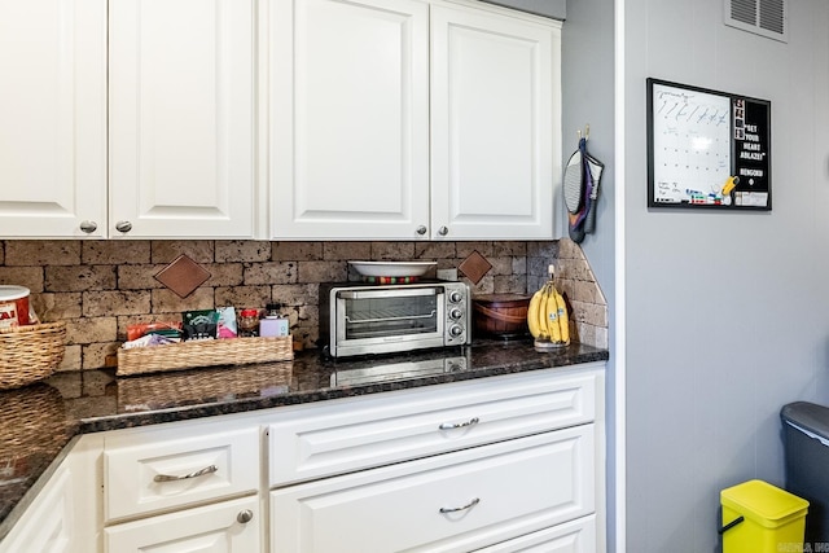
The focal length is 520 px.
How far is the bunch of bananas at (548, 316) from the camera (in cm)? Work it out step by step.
Edge pixels: (549, 280), (553, 343)
True span ≈ 23.2 cm
Span in pixels = √((553 − 549)² + (343 − 280)²) = 63 px
Depth = focal length × true span / span in pixels = 520 × 23.2 / 63 = 191.5 cm
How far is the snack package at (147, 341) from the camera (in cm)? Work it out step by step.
Edge pixels: (121, 346), (179, 340)
True span ≈ 17.9 cm
Span in pixels = √((179 − 121)² + (346 − 340)²) = 58 px
Depth = focal length × true span / span in pixels = 520 × 17.9 / 58 = 160.5 cm
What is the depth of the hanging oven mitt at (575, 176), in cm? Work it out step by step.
Edge pixels: (581, 138), (574, 213)
True span ≈ 28.1 cm
Span in pixels = √((581 − 574)² + (213 − 138)²) = 75 px
Depth = focal length × true span / span in pixels = 520 × 28.1 / 75 = 194.8 cm
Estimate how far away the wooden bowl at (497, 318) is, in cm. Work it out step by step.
Edge pixels: (472, 314), (527, 314)
True span ≈ 22.4 cm
Span in pixels = 527 − 472 = 55 px
Depth = focal length × true span / span in pixels = 520 × 22.4 / 55 = 211.8 cm
